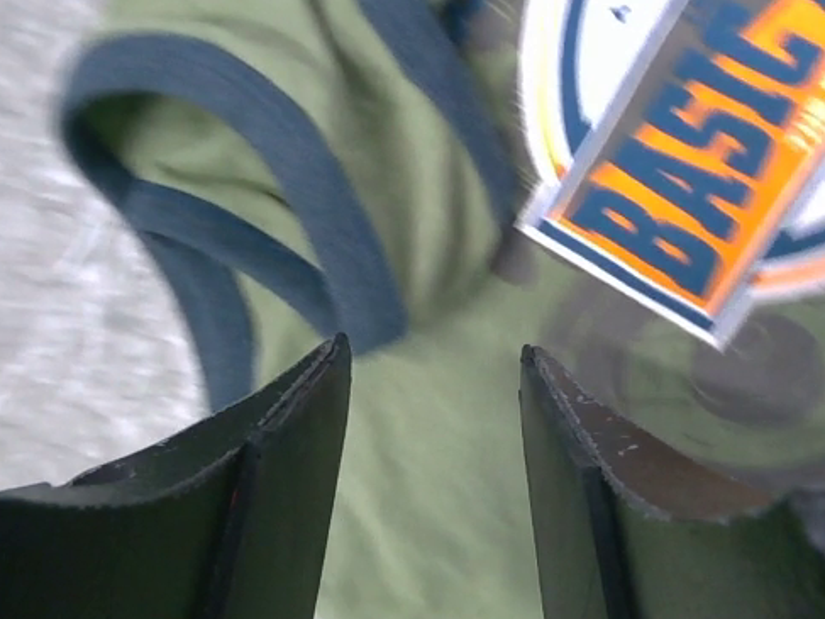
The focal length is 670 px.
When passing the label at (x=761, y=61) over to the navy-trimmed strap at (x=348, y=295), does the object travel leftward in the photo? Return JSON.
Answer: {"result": "yes"}
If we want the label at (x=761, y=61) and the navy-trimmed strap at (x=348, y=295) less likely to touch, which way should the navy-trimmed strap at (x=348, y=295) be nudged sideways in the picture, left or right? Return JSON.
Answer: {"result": "left"}
